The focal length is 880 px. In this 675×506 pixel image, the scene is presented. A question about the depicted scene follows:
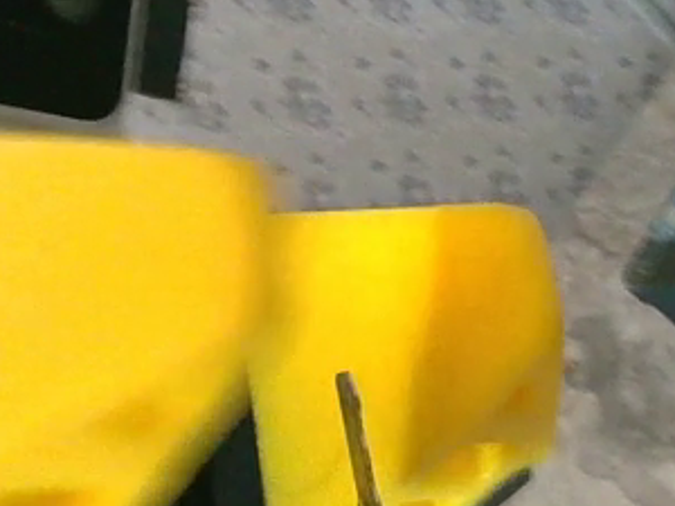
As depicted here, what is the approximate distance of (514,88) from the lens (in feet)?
2.53

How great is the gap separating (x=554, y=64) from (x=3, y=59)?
2.311 ft

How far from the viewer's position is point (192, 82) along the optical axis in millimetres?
697

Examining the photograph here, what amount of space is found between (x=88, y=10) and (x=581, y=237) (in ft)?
1.95

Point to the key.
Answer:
[363, 471]

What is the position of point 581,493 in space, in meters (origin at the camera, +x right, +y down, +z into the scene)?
(0.140, 0.138, 0.489)

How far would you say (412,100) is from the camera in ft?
2.45

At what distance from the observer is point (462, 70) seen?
75.7 cm

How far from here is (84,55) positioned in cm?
14.0

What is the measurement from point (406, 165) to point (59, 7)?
24.48 inches

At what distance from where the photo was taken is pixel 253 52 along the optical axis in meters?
0.71

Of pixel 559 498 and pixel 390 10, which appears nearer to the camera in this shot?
pixel 559 498

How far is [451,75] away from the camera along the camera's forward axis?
755 millimetres

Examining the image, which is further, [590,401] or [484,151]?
[484,151]

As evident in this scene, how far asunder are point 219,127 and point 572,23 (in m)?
0.33

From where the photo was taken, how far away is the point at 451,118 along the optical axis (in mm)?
757

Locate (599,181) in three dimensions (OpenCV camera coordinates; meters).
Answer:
(0.216, -0.059, 0.718)
